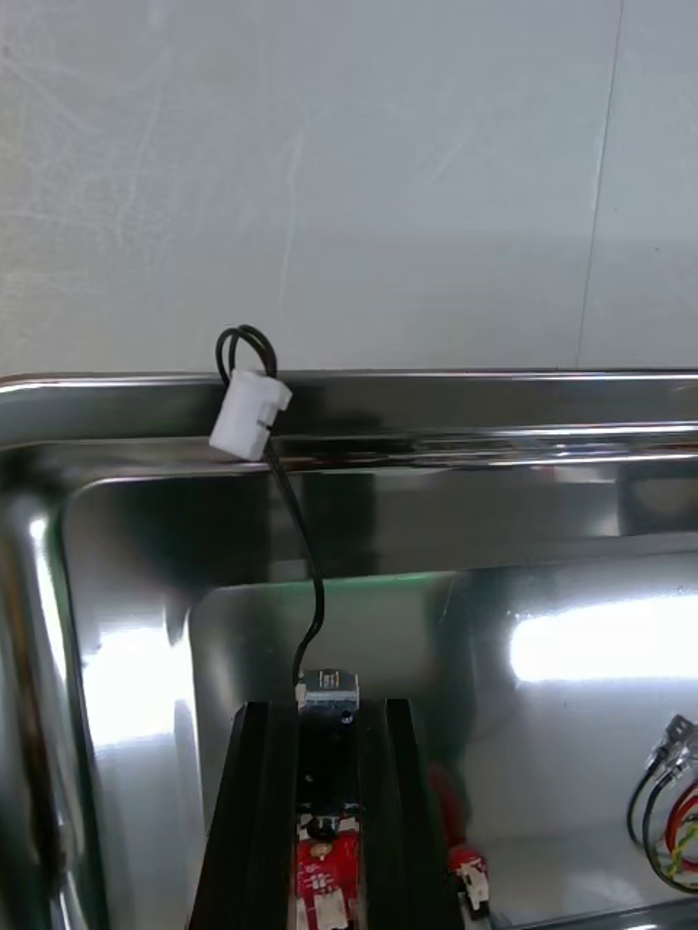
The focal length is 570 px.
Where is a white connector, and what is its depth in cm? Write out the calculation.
Location: (247, 411)
Opposite edges: (237, 455), (264, 375)
Span in pixels = sqrt((264 - 237)^2 + (455 - 375)^2) = 84 px
Physical span: about 1.5 cm
Depth = focal length * physical span / span in pixels = 570 * 1.5 / 84 = 10.2 cm
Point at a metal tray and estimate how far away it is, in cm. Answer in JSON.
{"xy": [538, 586], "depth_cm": 16.2}
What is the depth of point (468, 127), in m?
0.126
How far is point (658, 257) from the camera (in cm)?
14.2
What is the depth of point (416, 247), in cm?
13.1
